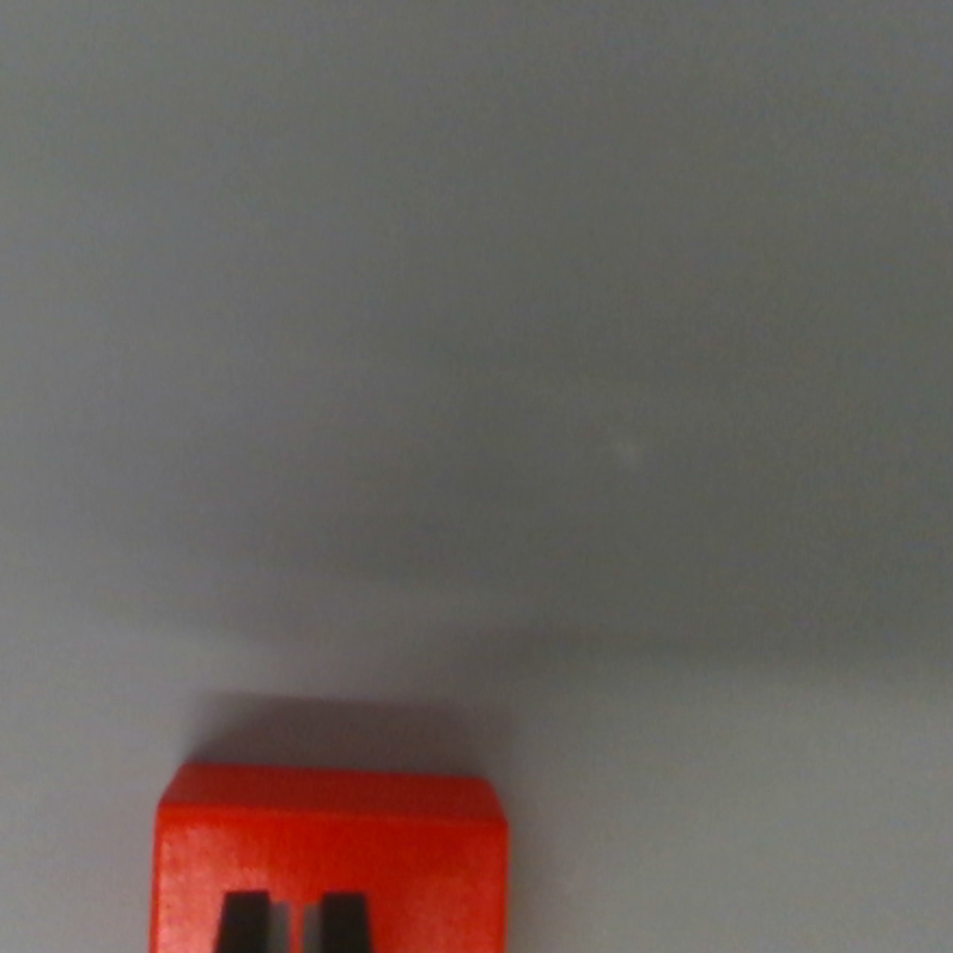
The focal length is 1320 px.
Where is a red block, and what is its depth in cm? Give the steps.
Location: (409, 841)
Edge pixels: (155, 878), (505, 887)
Span in the image = sqrt((505 - 155)**2 + (887 - 878)**2) = 350 px
True span ~ 4.3 cm
Distance from the camera = focal length * true span / span in the image = 1320 * 4.3 / 350 = 16.2 cm
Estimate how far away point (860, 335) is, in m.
0.18
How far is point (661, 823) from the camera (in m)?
0.18
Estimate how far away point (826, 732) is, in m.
0.18
